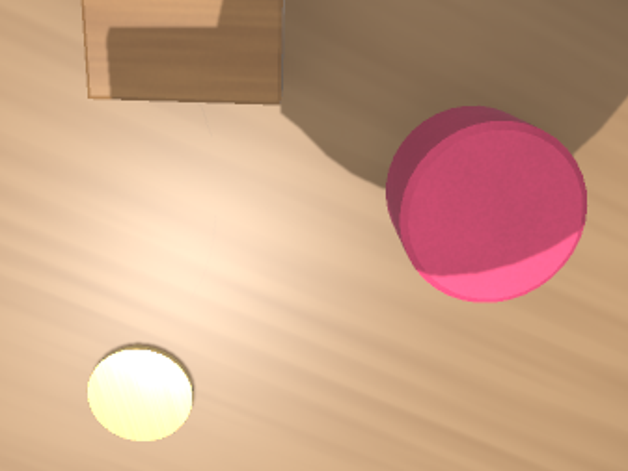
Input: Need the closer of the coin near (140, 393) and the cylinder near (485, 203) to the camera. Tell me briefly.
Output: The cylinder, I think.
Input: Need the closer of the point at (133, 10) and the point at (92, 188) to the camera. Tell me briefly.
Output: The point at (133, 10), I think.
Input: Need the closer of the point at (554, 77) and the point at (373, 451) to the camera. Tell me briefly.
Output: The point at (554, 77), I think.
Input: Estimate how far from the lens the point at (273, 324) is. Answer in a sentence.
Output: It's roughly 0.173m from the lens.
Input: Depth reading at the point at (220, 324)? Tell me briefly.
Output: 0.172m.
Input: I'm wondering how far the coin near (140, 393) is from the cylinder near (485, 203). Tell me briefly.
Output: Around 0.093m, point to point.
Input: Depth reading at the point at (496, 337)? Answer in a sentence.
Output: The depth is 0.175m.
